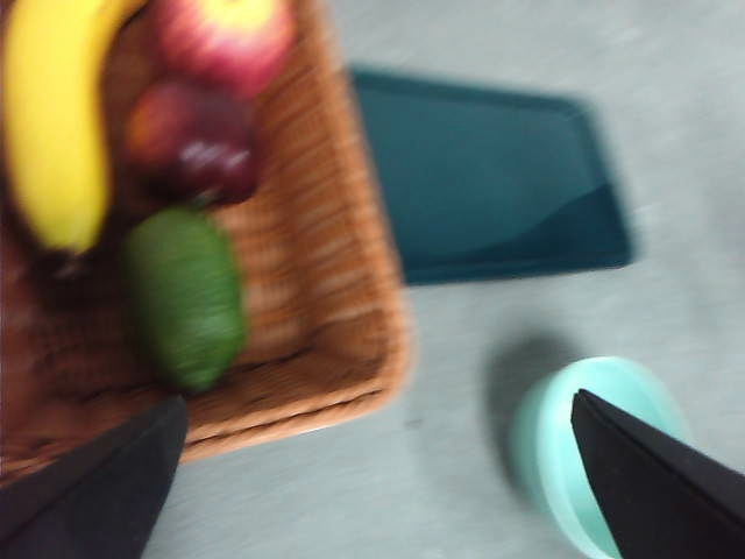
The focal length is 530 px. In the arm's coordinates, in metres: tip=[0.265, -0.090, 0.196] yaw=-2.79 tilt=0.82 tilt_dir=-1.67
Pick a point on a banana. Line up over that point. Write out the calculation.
Banana: pixel (58, 40)
Where the gripper would land: (266, 441)
Error right in the picture ≈ -0.110 m
Error up in the picture ≈ 0.178 m
Picture right, in the arm's axes = (cos(yaw), sin(yaw)) = (cos(-2.79), sin(-2.79)) = (-0.939, -0.344)
Picture up, in the arm's axes = (-sin(yaw), cos(yaw)) = (0.344, -0.939)
Move = error right · picture right + error up · picture up = -0.110 · (-0.939, -0.344) + 0.178 · (0.344, -0.939) = (0.165, -0.129) m
Goal = tip + move = (0.265, -0.090) + (0.165, -0.129) = (0.430, -0.219) m
Distance to move = √(0.165² + (-0.129)²) = 0.209 m
Lined up before moving (within 0.02 m)? 0.209 ≥ 0.02, so no
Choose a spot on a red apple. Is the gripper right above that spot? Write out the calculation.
Red apple: pixel (228, 43)
Where the gripper would land: (266, 441)
Error right in the picture ≈ -0.036 m
Error up in the picture ≈ 0.190 m
Picture right, in the arm's axes = (cos(yaw), sin(yaw)) = (cos(-2.79), sin(-2.79)) = (-0.939, -0.344)
Picture up, in the arm's axes = (-sin(yaw), cos(yaw)) = (0.344, -0.939)
Move = error right · picture right + error up · picture up = -0.036 · (-0.939, -0.344) + 0.190 · (0.344, -0.939) = (0.099, -0.166) m
Goal = tip + move = (0.265, -0.090) + (0.099, -0.166) = (0.364, -0.256) m
Distance to move = √(0.099² + (-0.166)²) = 0.193 m
Lined up (within 0.02 m)? 0.193 ≥ 0.02, so no
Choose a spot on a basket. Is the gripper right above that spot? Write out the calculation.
Basket: pixel (324, 360)
Where the gripper would land: (266, 441)
Error right in the picture ≈ 0.035 m
Error up in the picture ≈ 0.044 m
Picture right, in the arm's axes = (cos(yaw), sin(yaw)) = (cos(-2.79), sin(-2.79)) = (-0.939, -0.344)
Picture up, in the arm's axes = (-sin(yaw), cos(yaw)) = (0.344, -0.939)
Move = error right · picture right + error up · picture up = 0.035 · (-0.939, -0.344) + 0.044 · (0.344, -0.939) = (-0.018, -0.053) m
Goal = tip + move = (0.265, -0.090) + (-0.018, -0.053) = (0.247, -0.143) m
Distance to move = √((-0.018)² + (-0.053)²) = 0.056 m
Lined up (within 0.02 m)? 0.056 ≥ 0.02, so no
